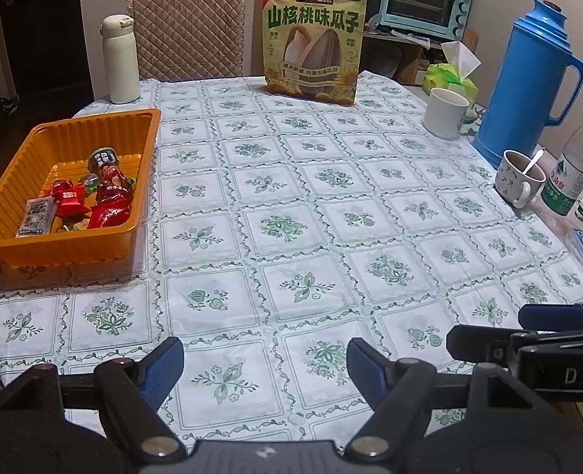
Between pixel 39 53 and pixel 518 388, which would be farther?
pixel 39 53

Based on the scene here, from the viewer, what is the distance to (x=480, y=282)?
0.395 metres

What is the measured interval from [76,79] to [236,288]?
309.1 cm

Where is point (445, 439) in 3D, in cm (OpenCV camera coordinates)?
(3.1, 3.8, 5.7)

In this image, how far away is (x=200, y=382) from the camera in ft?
0.903

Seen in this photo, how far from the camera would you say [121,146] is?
491 millimetres

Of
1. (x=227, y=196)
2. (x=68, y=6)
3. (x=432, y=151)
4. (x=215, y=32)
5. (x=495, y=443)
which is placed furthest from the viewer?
(x=68, y=6)

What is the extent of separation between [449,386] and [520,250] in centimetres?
46.6

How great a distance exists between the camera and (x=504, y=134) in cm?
57.9

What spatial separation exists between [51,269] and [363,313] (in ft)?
1.124

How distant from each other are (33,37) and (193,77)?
2213 mm

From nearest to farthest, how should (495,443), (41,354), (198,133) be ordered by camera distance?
(495,443), (41,354), (198,133)

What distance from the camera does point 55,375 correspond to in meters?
0.075

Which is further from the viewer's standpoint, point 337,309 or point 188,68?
point 188,68

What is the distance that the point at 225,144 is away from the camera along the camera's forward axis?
0.543m

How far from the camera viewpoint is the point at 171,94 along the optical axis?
2.196 feet

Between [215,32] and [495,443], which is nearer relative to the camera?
[495,443]

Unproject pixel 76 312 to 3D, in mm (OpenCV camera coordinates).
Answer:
(-213, 73, 303)

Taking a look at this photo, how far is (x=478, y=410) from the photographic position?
0.065m

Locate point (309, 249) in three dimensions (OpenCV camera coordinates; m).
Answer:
(0.020, 0.014, 0.401)

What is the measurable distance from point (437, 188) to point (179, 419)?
1.570 feet

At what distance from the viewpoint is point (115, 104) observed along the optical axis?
24.94 inches

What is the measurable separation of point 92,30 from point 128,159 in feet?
3.794
